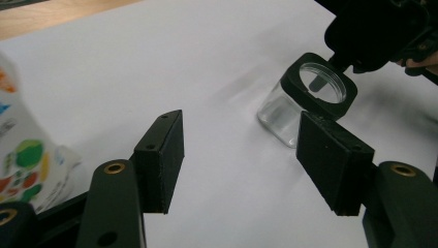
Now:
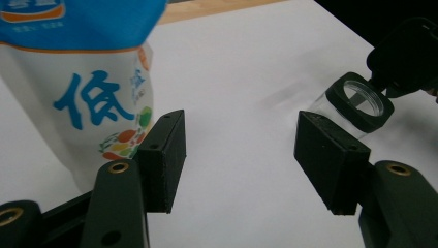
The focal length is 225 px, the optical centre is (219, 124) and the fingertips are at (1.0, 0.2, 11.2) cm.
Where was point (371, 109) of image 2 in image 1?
[333, 93]
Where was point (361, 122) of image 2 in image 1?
[321, 113]
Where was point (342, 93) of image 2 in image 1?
[298, 81]
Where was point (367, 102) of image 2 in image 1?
[329, 86]
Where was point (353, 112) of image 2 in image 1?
[312, 102]
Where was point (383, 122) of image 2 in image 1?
[346, 110]
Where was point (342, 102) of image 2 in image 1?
[299, 92]
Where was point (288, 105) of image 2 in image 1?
[246, 96]
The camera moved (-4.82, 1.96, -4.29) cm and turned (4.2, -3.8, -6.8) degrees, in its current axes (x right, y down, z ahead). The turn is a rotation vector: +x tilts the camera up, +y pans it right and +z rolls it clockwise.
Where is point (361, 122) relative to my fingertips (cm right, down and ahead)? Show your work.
Same point in image 1: (321, 113)
Lens distortion: small
Corrected for the turn = (321, 113) rotated by (-4.2, 3.8, 6.8) degrees = (339, 143)
Parallax in x = 339 − 361 = -22 px
Pixels from centre = 339 − 219 = 120 px
Depth = (focal length × move right − pixels from centre × move ahead) / parallax = (225 × (-4.82) − 120 × (-4.29)) / (-22) = (-1084.5 − (-514.8)) / (-22) = -569.7 / (-22) = 25.9 cm
Right of the camera ≈ 16.5 cm
Down from the camera ≈ -0.2 cm
Offset = (right, down, depth) − fingertips = (16.5, -0.2, 25.9) − (1.0, 0.2, 11.2) = (15.5, -0.4, 14.7) cm
Would closing now pinch that exact spot? no
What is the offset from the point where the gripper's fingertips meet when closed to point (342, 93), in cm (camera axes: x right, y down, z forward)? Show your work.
Same point in image 1: (298, 81)
Lens distortion: small
Corrected for the turn = (298, 81) rotated by (-4.2, 3.8, 6.8) degrees = (318, 108)
Parallax in x = 318 − 342 = -24 px
Pixels from centre = 318 − 219 = 99 px
Depth = (focal length × move right − pixels from centre × move ahead) / parallax = (225 × (-4.82) − 99 × (-4.29)) / (-24) = (-1084.5 − (-424.71)) / (-24) = -659.79 / (-24) = 27.5 cm
Right of the camera ≈ 15.2 cm
Down from the camera ≈ -3.7 cm
Offset = (right, down, depth) − fingertips = (15.2, -3.7, 27.5) − (1.0, 0.2, 11.2) = (14.2, -3.9, 16.3) cm
Would closing now pinch that exact spot? no
